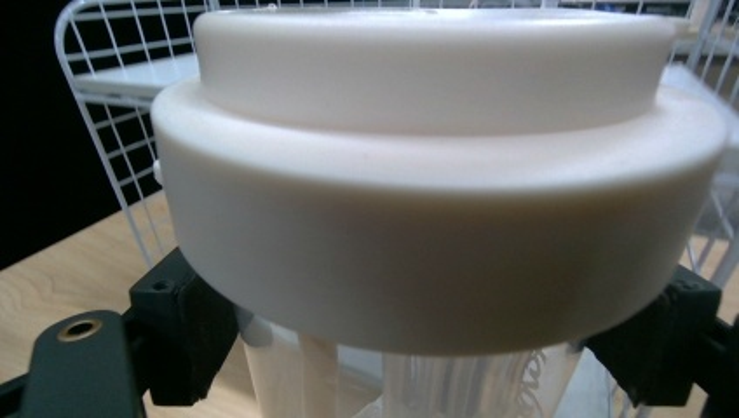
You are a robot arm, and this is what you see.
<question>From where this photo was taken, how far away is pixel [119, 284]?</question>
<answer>around 38.6 cm</answer>
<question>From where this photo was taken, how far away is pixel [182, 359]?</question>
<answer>around 7.0 cm</answer>
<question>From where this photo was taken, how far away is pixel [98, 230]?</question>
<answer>around 47.8 cm</answer>
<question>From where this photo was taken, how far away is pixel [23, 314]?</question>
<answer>around 35.6 cm</answer>
